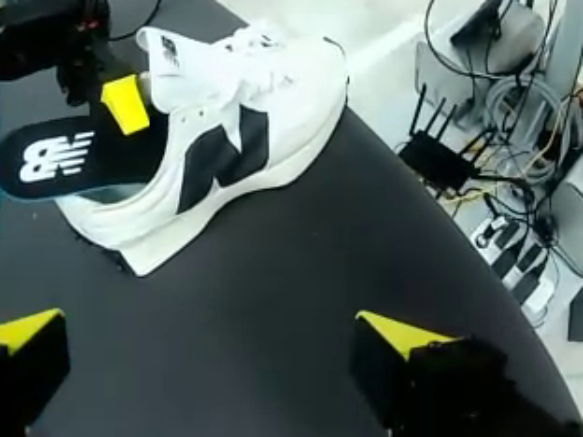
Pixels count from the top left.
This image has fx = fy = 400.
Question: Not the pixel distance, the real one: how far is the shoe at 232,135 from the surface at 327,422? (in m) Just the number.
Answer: 0.232

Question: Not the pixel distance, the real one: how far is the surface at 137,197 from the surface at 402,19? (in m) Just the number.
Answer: 1.591

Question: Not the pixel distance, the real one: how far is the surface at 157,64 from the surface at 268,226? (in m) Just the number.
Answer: 0.164

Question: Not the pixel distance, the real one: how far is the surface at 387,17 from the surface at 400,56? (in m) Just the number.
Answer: 0.265

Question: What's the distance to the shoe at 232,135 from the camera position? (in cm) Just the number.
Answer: 30.1

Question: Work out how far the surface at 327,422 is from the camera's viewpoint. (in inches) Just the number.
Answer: 10.3

